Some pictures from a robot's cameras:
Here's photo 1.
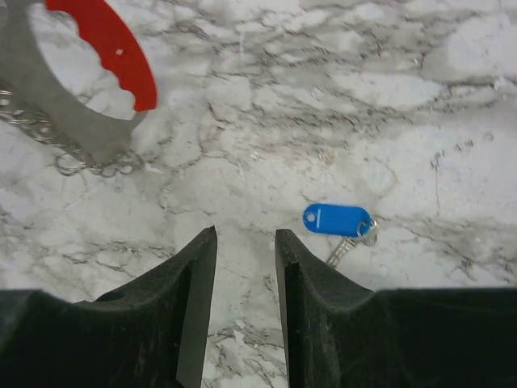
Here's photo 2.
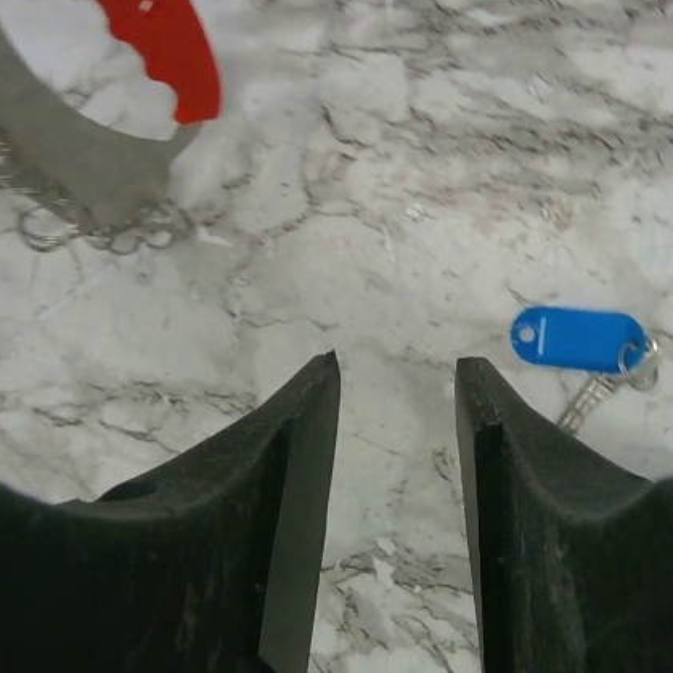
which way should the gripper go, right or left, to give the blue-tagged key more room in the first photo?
left
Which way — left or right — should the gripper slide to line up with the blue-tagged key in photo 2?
right
